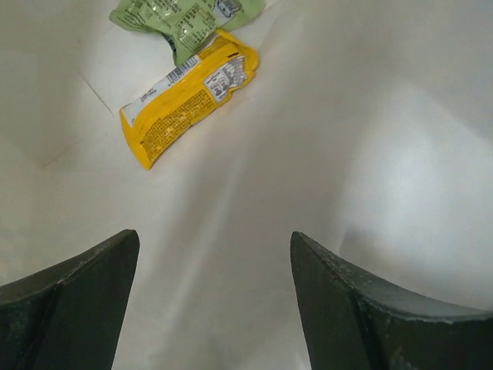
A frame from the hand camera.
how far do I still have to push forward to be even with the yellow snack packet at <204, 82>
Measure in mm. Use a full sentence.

The approach depth from the fingertips to the yellow snack packet at <204, 82> is about 159 mm.

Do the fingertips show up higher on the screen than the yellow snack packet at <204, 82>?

Nope.

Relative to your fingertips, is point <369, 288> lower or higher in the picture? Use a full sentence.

In the picture, point <369, 288> appears lower than the fingertips.

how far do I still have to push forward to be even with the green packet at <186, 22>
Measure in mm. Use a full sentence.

The approach depth from the fingertips to the green packet at <186, 22> is about 204 mm.

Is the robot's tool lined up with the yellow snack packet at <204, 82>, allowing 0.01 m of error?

nope

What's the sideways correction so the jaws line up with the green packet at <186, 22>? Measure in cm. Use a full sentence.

Taken left-right from the claw, the green packet at <186, 22> is located 3.7 cm left.

